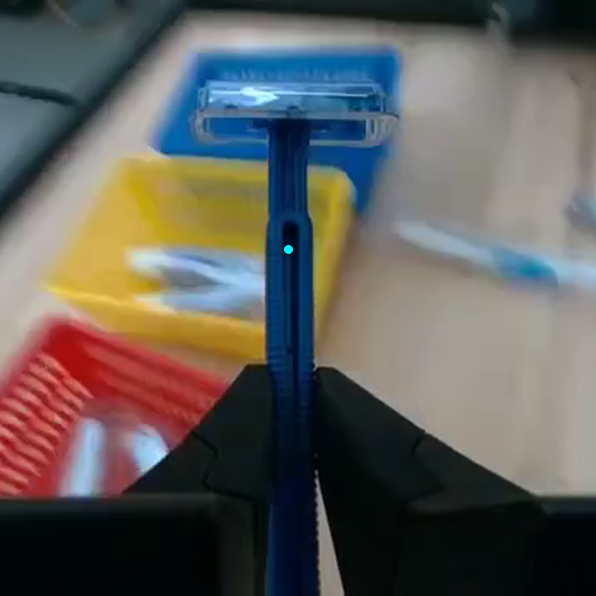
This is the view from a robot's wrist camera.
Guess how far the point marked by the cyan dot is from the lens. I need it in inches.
Roughly 4.1 inches.
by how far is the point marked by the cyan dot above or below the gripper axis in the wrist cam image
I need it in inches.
That's 1.2 inches up, gripper frame.
